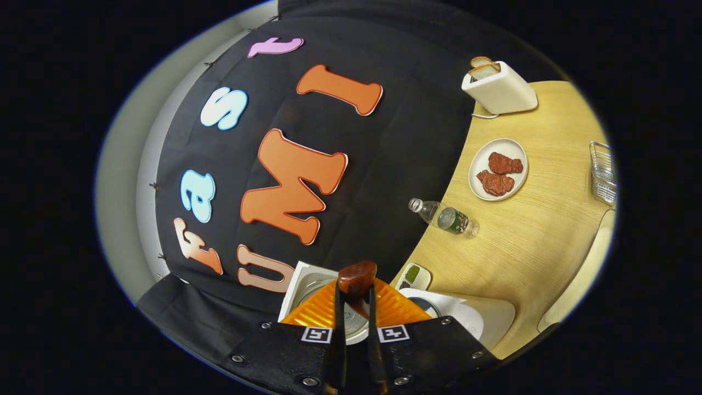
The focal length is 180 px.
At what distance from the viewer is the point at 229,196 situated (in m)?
0.544

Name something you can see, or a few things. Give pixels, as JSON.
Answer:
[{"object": "metal wire holder", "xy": [603, 173]}]

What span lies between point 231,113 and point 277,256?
664mm

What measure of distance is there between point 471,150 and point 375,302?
64.4 cm

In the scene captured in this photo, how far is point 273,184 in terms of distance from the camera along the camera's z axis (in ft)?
1.818

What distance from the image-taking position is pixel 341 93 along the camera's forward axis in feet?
1.610

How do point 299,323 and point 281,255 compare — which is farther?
point 281,255

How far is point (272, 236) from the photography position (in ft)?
1.995

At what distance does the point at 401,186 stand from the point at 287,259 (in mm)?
546

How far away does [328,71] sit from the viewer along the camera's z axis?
456 millimetres

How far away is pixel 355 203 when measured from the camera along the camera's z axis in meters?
0.611

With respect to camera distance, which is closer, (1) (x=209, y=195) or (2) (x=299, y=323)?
(2) (x=299, y=323)

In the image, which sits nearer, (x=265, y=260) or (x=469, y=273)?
(x=469, y=273)

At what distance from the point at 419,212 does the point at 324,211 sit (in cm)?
33.1

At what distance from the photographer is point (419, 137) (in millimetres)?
561

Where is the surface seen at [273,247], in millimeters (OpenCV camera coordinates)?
(-311, 205, 620)

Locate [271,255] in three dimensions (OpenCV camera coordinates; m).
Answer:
(-0.331, 0.252, 0.630)

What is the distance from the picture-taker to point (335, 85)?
0.479m
